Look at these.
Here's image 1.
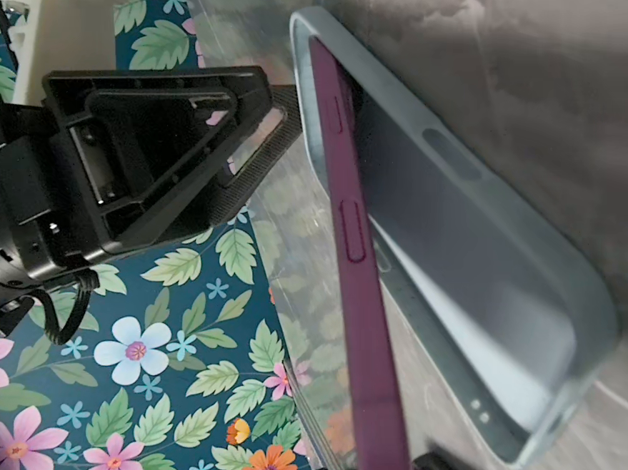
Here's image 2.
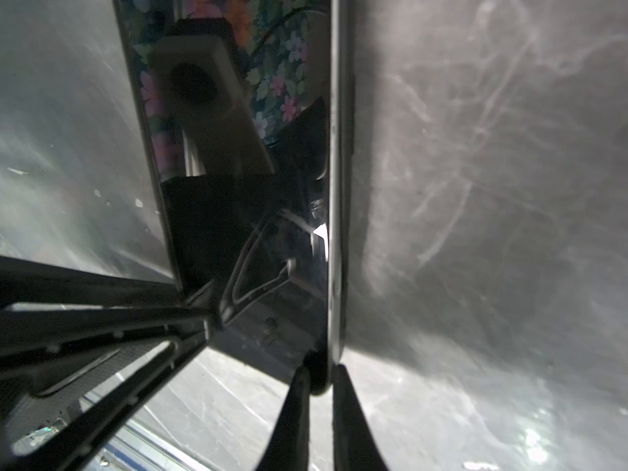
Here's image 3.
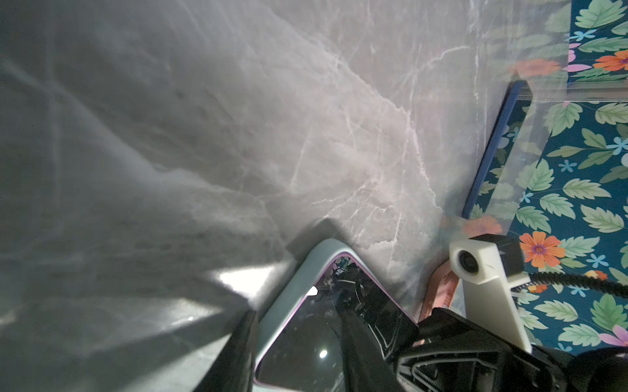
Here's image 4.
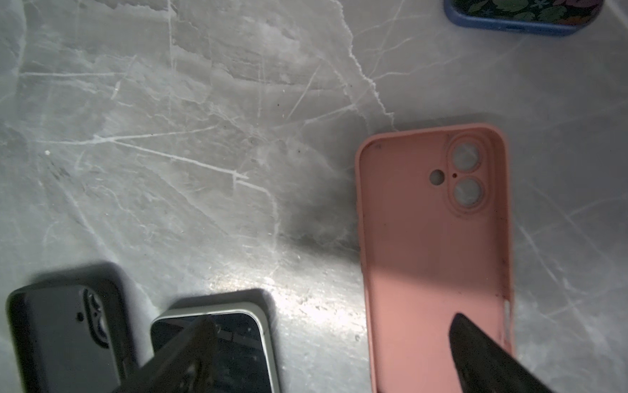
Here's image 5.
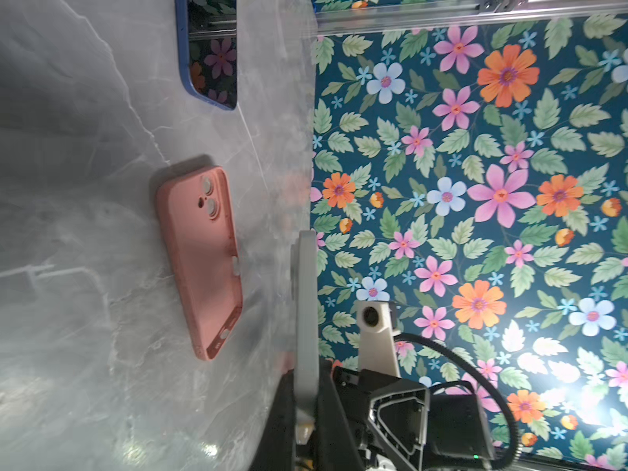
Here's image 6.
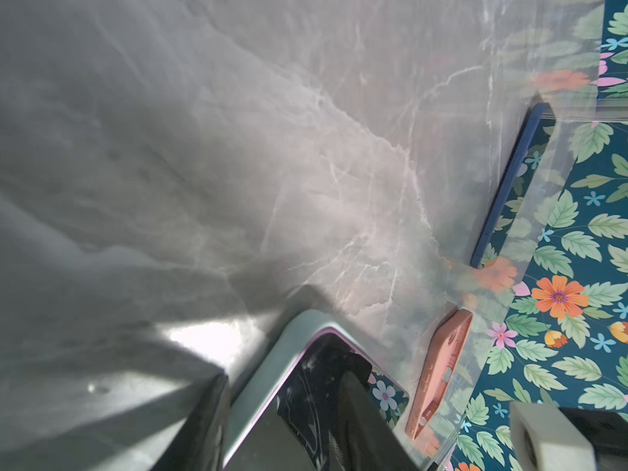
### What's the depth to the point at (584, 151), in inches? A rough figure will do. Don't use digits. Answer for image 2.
Two inches.

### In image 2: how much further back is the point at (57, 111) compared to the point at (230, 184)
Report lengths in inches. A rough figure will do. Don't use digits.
One inch.

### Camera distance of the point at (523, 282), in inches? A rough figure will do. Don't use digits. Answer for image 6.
Twenty-seven inches.

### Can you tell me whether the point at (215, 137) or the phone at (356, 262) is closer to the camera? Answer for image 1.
The phone at (356, 262).

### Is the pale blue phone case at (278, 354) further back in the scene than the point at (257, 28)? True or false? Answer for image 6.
True.

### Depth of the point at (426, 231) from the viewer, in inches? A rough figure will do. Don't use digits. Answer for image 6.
Seven inches.

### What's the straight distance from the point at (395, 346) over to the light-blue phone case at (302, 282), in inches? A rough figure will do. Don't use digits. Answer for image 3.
Five inches.

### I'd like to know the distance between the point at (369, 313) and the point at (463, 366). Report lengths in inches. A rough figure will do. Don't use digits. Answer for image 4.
Two inches.

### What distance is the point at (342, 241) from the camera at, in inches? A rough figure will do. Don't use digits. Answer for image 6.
Five inches.

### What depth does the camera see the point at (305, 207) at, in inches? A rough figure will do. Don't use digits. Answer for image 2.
Three inches.

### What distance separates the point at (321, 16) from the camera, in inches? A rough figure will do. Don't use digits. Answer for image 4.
Five inches.

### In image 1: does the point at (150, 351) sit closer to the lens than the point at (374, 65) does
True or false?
False.

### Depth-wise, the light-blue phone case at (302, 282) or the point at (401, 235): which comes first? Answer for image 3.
The light-blue phone case at (302, 282).

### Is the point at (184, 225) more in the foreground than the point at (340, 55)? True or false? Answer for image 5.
True.

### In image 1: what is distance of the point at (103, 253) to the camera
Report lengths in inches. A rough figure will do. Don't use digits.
Eight inches.

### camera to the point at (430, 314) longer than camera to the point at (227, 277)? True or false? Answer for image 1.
False.

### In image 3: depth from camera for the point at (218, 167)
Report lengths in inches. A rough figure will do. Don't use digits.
Three inches.

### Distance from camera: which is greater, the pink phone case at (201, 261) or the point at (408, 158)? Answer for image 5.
The point at (408, 158).

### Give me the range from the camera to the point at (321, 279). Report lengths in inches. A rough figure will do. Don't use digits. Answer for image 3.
Four inches.

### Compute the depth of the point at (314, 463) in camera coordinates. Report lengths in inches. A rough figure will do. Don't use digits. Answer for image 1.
Twenty-seven inches.

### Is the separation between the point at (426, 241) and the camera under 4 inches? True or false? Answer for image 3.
False.

